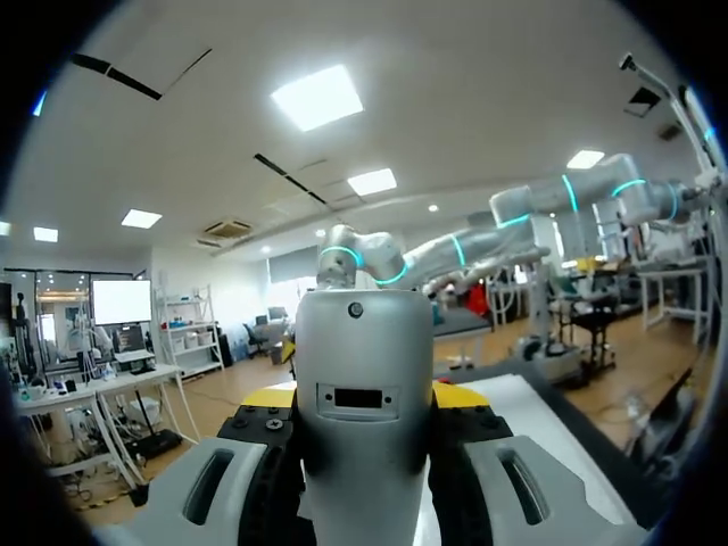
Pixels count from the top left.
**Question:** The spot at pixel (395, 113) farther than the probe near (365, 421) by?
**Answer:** 1.78 m

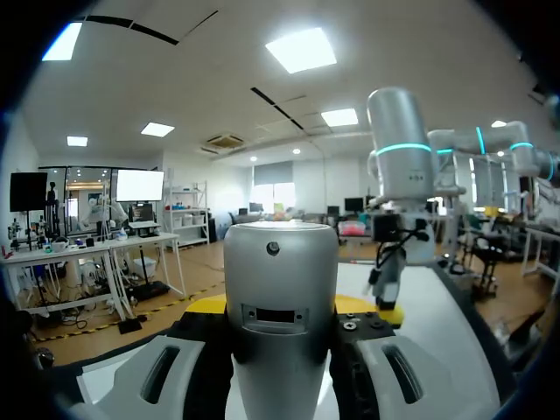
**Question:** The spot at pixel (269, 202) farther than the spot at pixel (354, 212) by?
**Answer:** 0.95 m

